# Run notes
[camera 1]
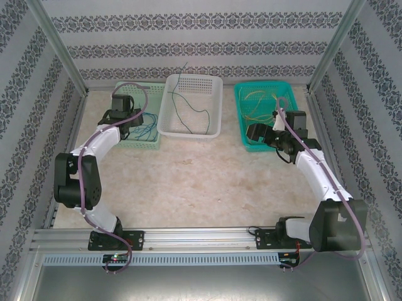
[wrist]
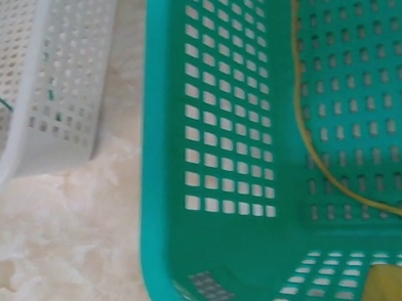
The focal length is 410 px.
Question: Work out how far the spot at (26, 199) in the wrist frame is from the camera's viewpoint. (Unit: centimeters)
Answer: approximately 35.2 cm

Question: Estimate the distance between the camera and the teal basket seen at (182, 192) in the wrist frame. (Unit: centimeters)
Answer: approximately 17.4 cm

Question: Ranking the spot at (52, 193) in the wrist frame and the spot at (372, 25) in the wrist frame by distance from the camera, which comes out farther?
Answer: the spot at (52, 193) in the wrist frame

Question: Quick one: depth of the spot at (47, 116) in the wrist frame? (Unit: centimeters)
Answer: approximately 24.4 cm

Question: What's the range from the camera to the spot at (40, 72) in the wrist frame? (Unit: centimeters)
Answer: approximately 22.9 cm

